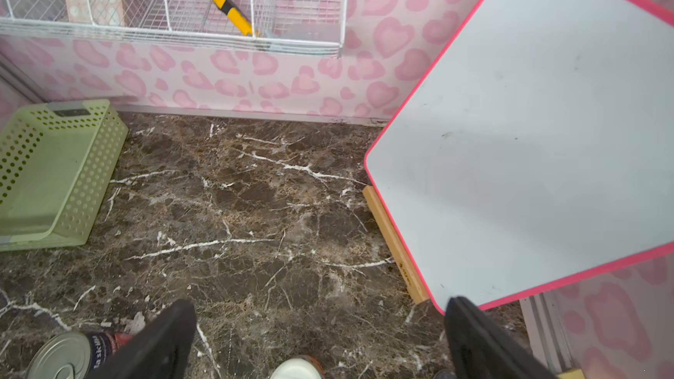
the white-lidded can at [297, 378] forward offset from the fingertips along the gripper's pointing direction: 98 mm.
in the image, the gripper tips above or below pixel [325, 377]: Above.
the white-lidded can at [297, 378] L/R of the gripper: Left.
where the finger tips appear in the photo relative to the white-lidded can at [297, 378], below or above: Above.
